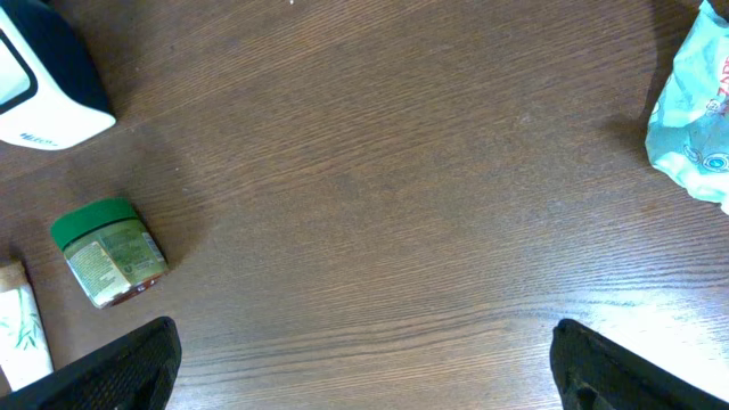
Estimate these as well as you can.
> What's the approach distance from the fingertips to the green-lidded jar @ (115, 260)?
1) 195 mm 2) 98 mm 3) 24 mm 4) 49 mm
1
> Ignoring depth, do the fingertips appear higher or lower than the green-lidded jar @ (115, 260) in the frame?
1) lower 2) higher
1
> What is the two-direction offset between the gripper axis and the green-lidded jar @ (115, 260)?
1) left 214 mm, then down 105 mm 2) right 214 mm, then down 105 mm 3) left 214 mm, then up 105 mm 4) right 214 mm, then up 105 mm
1
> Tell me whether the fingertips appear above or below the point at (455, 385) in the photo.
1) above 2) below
1
